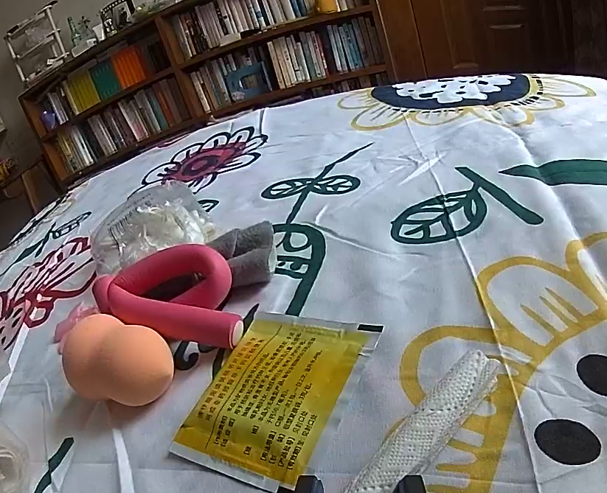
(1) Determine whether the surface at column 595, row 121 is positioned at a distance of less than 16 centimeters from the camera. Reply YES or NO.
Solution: NO
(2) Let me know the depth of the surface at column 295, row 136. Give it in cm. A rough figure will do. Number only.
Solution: 41
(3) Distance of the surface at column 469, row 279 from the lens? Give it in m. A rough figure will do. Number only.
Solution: 0.18
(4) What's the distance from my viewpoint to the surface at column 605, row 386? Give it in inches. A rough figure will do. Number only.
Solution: 5
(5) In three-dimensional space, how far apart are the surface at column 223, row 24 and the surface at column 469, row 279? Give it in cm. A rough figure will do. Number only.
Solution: 183
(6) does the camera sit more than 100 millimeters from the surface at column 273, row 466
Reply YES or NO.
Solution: YES
